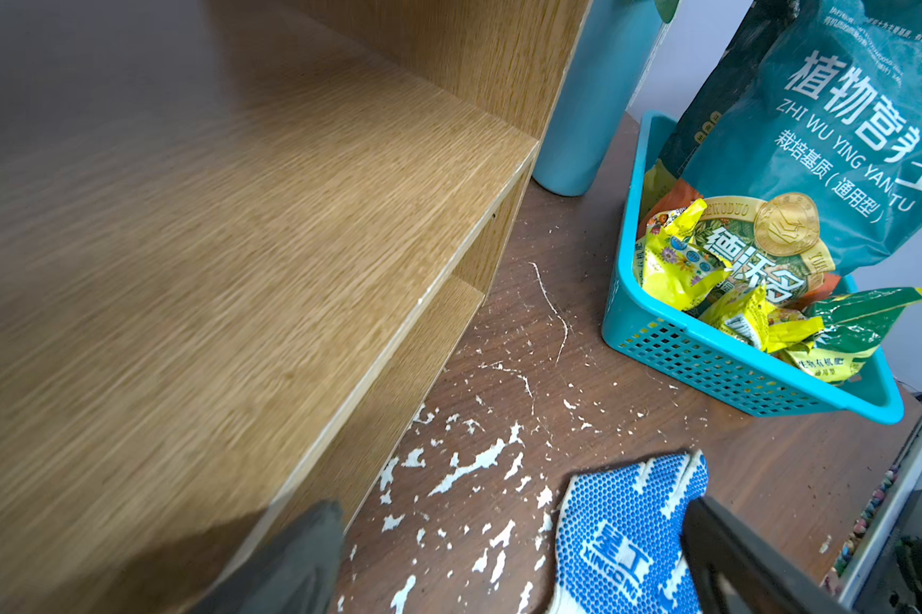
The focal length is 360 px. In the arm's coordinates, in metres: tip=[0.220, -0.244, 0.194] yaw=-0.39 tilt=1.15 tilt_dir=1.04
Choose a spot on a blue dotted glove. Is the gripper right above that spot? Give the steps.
Blue dotted glove: pixel (624, 586)
Going straight down, the gripper lands at: (425, 571)
Gap right in the image: about 0.140 m
Gap up in the image: about -0.006 m
Image right, in the arm's axes = (cos(yaw), sin(yaw)) = (cos(-0.39), sin(-0.39)) = (0.925, -0.380)
Image up, in the arm's axes = (-sin(yaw), cos(yaw)) = (0.380, 0.925)
Move = gap right * image right + gap up * image up = 0.140 * (0.925, -0.380) + (-0.006) * (0.380, 0.925) = (0.127, -0.059) m
Goal = tip + move = (0.220, -0.244) + (0.127, -0.059) = (0.347, -0.303) m
Length of the move = sqrt(0.127^2 + (-0.059)^2) = 0.140 m
Lined up (within 0.02 m)? 0.140 >= 0.02, so no
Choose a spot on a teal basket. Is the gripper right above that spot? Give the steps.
Teal basket: pixel (649, 330)
Going straight down, the gripper lands at: (425, 571)
Gap right in the image: about 0.168 m
Gap up in the image: about 0.165 m
Image right, in the arm's axes = (cos(yaw), sin(yaw)) = (cos(-0.39), sin(-0.39)) = (0.925, -0.380)
Image up, in the arm's axes = (-sin(yaw), cos(yaw)) = (0.380, 0.925)
Move = gap right * image right + gap up * image up = 0.168 * (0.925, -0.380) + 0.165 * (0.380, 0.925) = (0.218, 0.089) m
Goal = tip + move = (0.220, -0.244) + (0.218, 0.089) = (0.438, -0.155) m
Length of the move = sqrt(0.218^2 + 0.089^2) = 0.235 m
Lined up (within 0.02 m)? 0.235 >= 0.02, so no
